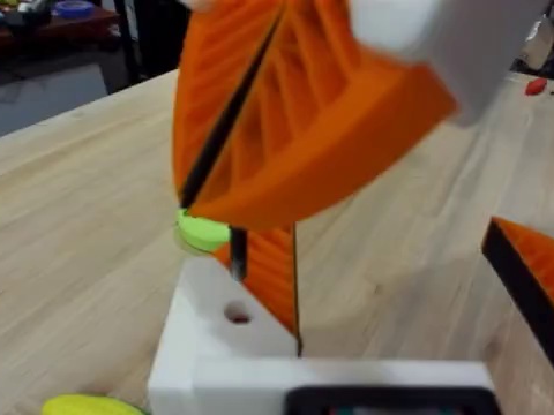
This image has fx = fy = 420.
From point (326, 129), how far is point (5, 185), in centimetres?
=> 51.9
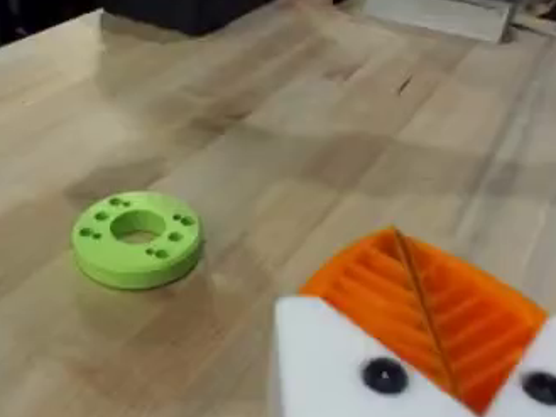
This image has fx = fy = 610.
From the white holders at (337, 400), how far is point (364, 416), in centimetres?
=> 0.5
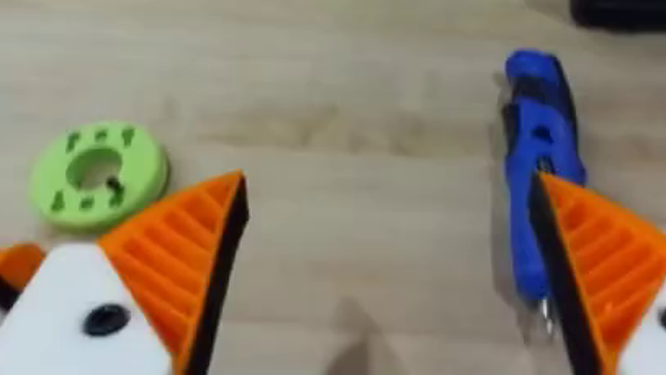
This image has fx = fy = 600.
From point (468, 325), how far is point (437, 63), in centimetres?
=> 22.4
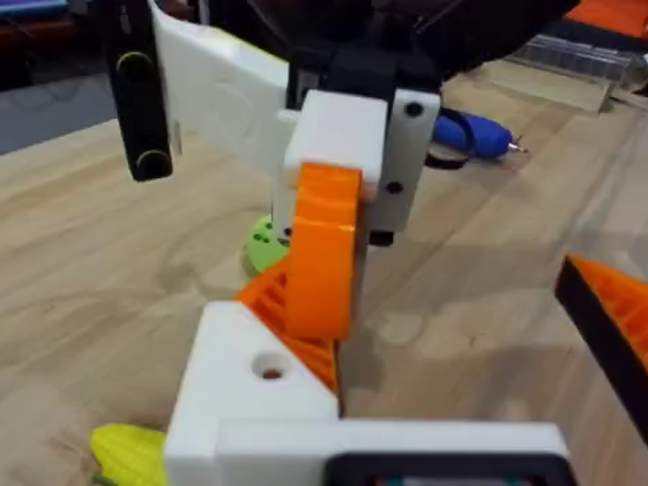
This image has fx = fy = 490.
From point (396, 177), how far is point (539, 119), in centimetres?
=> 61.1
